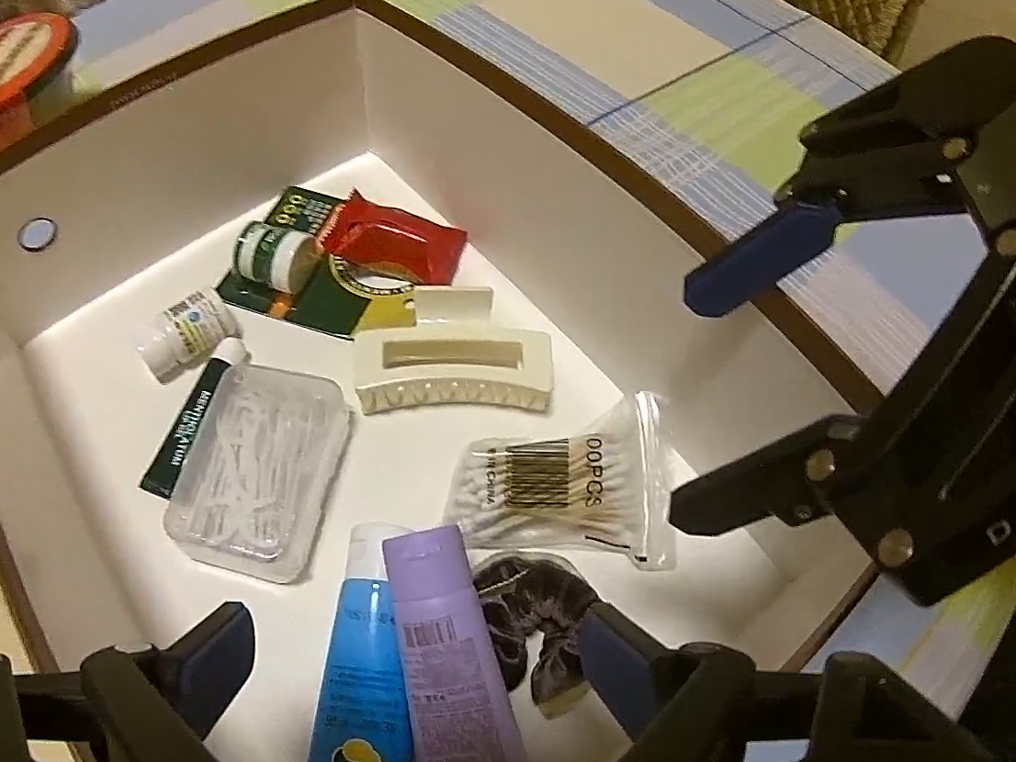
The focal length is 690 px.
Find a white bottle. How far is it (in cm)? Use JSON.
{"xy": [184, 330], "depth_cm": 30.5}
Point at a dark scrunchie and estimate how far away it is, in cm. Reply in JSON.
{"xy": [533, 605], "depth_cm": 23.9}
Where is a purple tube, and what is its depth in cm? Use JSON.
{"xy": [445, 653], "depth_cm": 22.1}
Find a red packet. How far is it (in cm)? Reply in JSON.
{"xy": [395, 235], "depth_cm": 31.8}
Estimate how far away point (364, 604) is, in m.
0.245
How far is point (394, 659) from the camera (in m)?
0.240
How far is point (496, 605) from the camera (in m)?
0.245
